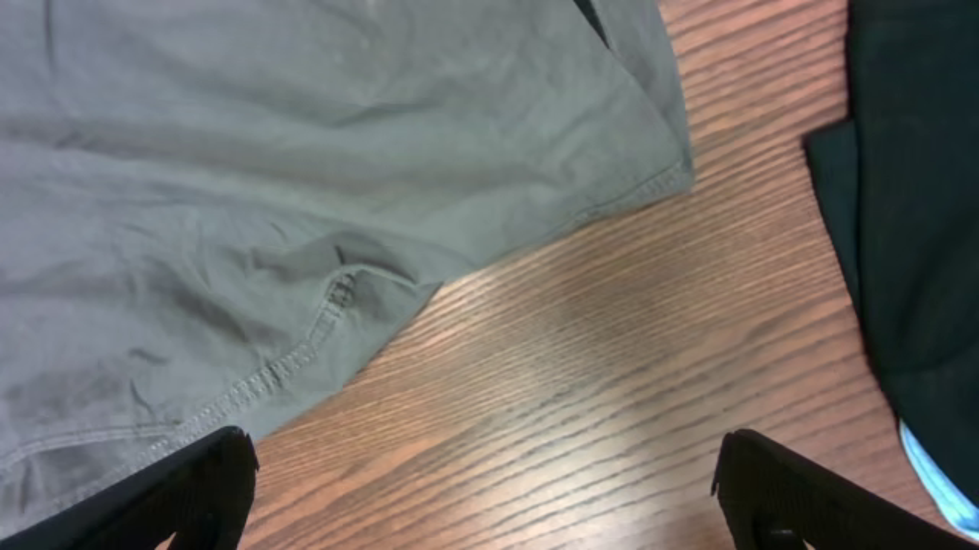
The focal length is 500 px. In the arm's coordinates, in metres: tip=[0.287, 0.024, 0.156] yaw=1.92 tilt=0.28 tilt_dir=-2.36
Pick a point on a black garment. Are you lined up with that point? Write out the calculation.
Black garment: pixel (895, 158)
Where the gripper would land: (525, 284)
Offset right in the picture ≈ 0.161 m
Offset up in the picture ≈ 0.063 m
Picture right, in the arm's axes = (cos(yaw), sin(yaw)) = (cos(1.92), sin(1.92)) = (-0.342, 0.940)
Picture up, in the arm's axes = (-sin(yaw), cos(yaw)) = (-0.940, -0.342)
Move = offset right * picture right + offset up * picture up = 0.161 * (-0.342, 0.940) + 0.063 * (-0.940, -0.342) = (-0.114, 0.130) m
New position = tip + move = (0.287, 0.024) + (-0.114, 0.130) = (0.173, 0.154) m
Length of the move = sqrt((-0.114)^2 + 0.130^2) = 0.173 m
Lined up (within 0.02 m)? 0.173 >= 0.02, so no
